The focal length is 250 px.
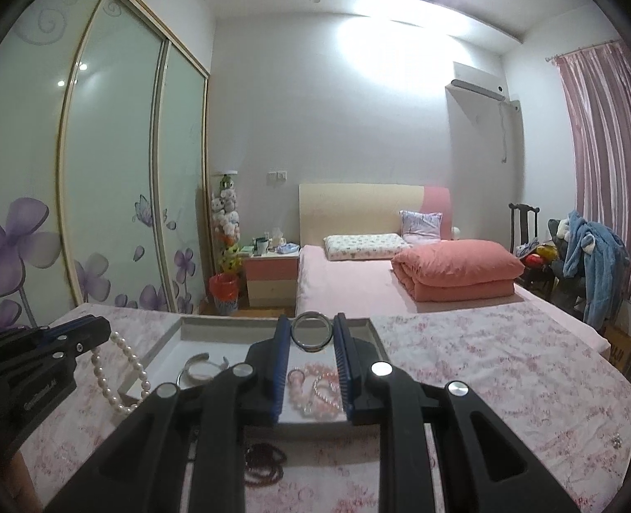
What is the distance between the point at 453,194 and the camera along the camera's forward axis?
2.30m

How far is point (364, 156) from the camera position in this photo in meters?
2.21

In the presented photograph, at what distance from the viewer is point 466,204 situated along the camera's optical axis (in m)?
2.32

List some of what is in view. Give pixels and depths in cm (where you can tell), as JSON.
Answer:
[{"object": "round metal ring", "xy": [312, 331]}, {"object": "dark red bead bracelet", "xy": [264, 461]}, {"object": "table", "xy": [499, 375], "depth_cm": 26.1}]

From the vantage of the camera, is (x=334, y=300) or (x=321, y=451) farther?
(x=334, y=300)

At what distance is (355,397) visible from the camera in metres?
0.07

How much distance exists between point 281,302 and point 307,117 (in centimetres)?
169.8

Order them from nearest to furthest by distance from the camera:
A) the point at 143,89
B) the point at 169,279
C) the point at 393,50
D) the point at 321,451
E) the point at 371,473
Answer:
the point at 371,473 → the point at 321,451 → the point at 143,89 → the point at 169,279 → the point at 393,50

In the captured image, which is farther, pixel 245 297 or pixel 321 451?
pixel 245 297

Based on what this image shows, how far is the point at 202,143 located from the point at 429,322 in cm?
237.0

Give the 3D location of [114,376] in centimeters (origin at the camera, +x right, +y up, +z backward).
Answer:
(-30.1, -17.8, -25.8)

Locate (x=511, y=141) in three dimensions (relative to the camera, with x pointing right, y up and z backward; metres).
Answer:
(2.402, 1.416, -2.170)

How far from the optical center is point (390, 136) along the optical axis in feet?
7.12

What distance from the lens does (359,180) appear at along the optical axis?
2.26 metres

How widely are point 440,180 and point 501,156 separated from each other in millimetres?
1009

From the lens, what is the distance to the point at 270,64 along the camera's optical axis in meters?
1.96

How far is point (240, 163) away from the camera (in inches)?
86.06

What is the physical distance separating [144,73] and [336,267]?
6.185 ft
